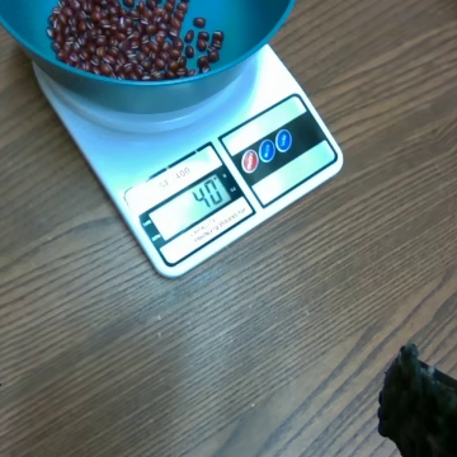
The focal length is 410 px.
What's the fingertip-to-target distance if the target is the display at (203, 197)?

about 17.9 cm

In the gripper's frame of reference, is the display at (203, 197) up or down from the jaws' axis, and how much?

down: 2.6 cm

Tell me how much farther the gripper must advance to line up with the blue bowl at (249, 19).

about 21.8 cm

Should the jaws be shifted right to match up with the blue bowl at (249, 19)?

yes

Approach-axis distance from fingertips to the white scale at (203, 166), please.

about 18.8 cm

